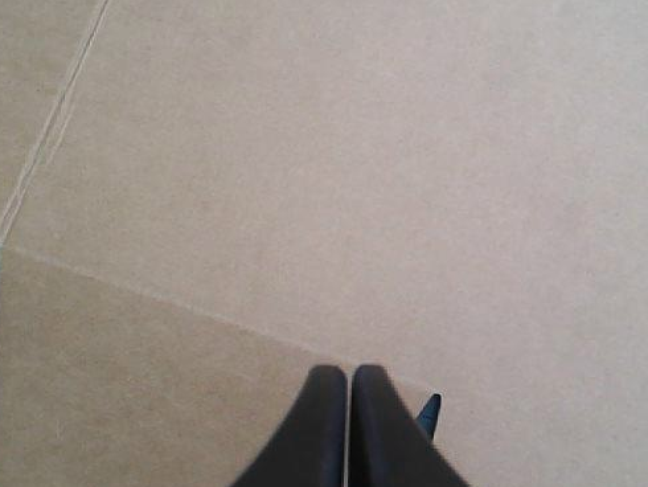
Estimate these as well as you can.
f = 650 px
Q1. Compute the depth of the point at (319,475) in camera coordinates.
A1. Estimated at 8.2 cm.

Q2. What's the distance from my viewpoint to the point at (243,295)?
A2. I'd estimate 24.7 cm.

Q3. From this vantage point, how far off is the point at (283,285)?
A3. Roughly 24.7 cm from the viewpoint.

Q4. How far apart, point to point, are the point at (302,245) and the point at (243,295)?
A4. Somewhere around 2.9 cm.

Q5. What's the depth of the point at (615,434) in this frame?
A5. Estimated at 23.5 cm.

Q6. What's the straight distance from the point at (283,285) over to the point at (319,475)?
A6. It's about 16.6 cm.

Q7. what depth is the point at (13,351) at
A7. 24.8 cm.

